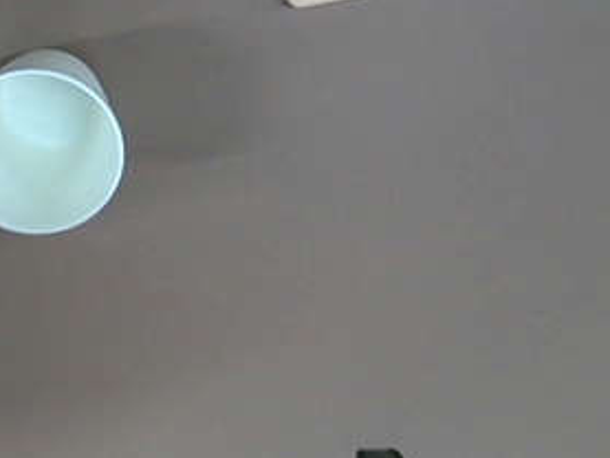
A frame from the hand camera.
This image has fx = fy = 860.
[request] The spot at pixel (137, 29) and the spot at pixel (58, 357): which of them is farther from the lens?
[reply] the spot at pixel (58, 357)
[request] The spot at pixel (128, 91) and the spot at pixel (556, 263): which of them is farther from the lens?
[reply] the spot at pixel (556, 263)
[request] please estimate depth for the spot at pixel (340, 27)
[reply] approximately 44.3 centimeters
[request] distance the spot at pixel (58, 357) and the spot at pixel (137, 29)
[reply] approximately 19.9 centimeters
